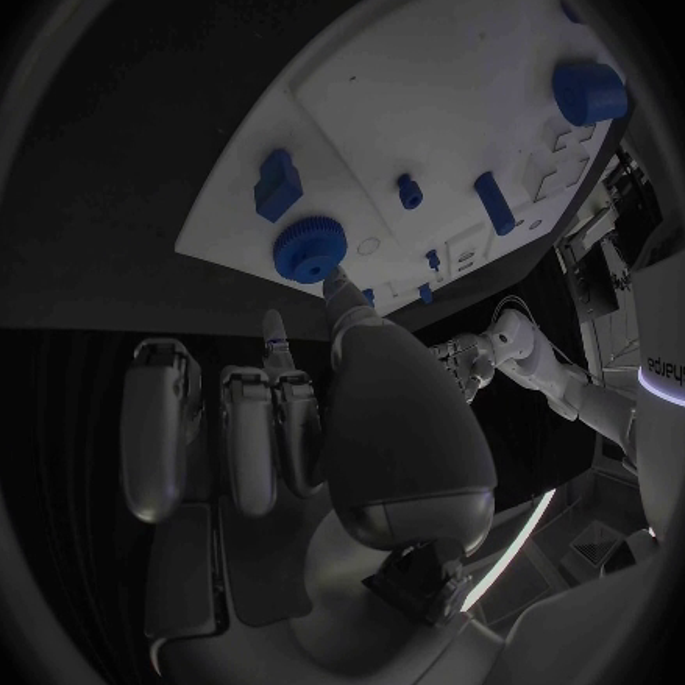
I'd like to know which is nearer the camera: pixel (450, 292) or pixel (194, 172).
Pixel (194, 172).

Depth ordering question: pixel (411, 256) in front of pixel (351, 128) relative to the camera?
No.

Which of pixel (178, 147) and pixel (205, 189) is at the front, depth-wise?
Pixel (178, 147).

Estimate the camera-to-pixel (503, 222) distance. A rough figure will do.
Around 11 centimeters.

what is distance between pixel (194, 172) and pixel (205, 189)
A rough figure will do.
Around 1 centimeter.

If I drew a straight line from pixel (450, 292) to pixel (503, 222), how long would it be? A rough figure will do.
Around 36 centimeters.

